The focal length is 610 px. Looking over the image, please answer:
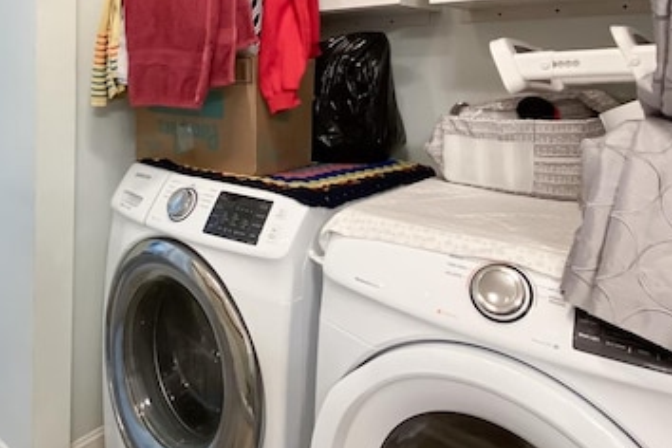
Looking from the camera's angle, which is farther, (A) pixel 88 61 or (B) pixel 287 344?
(A) pixel 88 61

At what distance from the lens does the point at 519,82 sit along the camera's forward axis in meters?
1.18

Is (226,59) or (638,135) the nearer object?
(638,135)

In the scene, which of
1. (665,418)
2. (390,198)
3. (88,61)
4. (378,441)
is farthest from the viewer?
(88,61)

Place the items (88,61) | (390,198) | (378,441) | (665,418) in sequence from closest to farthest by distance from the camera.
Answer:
1. (665,418)
2. (378,441)
3. (390,198)
4. (88,61)

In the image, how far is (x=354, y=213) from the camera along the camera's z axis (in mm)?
1122

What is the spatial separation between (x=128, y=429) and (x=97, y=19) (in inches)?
43.7

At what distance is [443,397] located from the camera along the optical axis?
0.94 meters

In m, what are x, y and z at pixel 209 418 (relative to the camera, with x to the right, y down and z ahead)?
(-0.31, 0.47, 1.49)

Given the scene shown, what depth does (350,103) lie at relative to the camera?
172 cm

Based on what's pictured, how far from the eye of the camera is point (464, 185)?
1.51 meters

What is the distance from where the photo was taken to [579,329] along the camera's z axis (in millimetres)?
834

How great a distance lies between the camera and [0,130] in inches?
63.5

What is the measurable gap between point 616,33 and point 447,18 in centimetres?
76

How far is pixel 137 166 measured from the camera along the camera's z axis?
1.59m

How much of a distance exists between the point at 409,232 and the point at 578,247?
0.27 metres

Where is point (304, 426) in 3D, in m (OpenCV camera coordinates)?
(-0.07, 0.41, 1.26)

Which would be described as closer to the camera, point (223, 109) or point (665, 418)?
point (665, 418)

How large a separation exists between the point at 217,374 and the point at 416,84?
1012 millimetres

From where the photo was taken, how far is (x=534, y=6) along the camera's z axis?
1617 mm

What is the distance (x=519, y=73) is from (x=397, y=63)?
74 centimetres

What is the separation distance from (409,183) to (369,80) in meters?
0.36

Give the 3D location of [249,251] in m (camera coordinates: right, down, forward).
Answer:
(-0.18, 0.05, 1.21)
